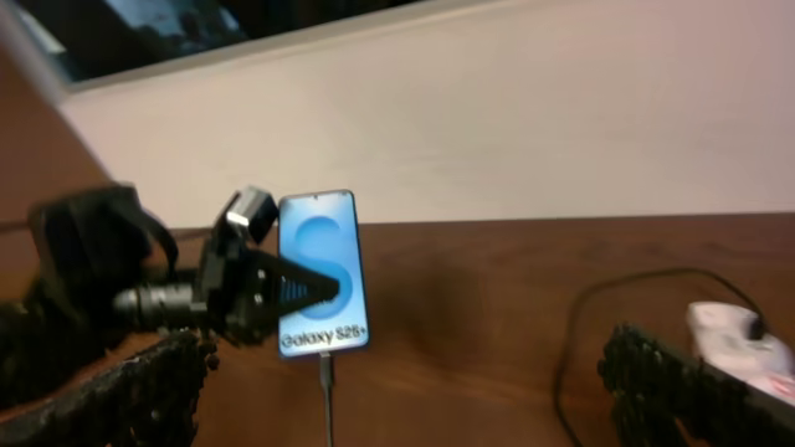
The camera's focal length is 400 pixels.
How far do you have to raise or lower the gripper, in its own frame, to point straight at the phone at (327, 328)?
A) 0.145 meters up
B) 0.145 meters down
B

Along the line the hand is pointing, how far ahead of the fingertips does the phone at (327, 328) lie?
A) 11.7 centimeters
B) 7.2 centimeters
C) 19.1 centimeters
C

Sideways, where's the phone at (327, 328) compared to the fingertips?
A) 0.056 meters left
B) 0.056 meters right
A

